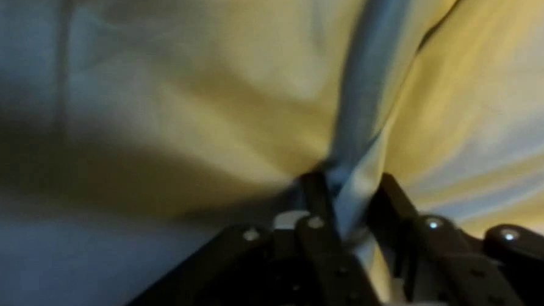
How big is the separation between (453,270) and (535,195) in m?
0.10

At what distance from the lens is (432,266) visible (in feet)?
0.36

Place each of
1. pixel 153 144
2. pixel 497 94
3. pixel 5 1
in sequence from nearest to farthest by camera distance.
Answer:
pixel 5 1, pixel 153 144, pixel 497 94

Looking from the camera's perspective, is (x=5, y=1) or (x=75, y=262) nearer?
(x=5, y=1)

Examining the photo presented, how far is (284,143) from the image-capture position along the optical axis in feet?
0.44

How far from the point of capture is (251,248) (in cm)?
11.4

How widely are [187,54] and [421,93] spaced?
8.1 centimetres

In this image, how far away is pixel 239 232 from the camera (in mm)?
120

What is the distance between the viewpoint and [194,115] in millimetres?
119

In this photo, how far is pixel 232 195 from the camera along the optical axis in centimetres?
13.2

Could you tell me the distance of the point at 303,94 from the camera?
131 millimetres

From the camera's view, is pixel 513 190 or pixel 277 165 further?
pixel 513 190

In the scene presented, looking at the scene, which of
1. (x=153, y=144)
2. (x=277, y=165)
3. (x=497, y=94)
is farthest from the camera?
(x=497, y=94)

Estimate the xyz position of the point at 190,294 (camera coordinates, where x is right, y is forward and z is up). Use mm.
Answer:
(-18, 96, -31)

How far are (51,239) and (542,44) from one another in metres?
0.18

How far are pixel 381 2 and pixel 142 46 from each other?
7.0 centimetres

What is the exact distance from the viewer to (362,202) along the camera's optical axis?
14.2 cm

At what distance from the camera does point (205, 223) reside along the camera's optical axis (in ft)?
0.43

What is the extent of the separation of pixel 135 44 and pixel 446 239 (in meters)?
0.10

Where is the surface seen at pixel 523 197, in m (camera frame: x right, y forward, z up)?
(0.096, 0.173, -0.017)

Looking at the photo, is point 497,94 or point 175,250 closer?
point 175,250

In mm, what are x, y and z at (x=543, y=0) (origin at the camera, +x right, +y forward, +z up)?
(97, 162, 54)

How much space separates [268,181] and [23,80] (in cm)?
7.1
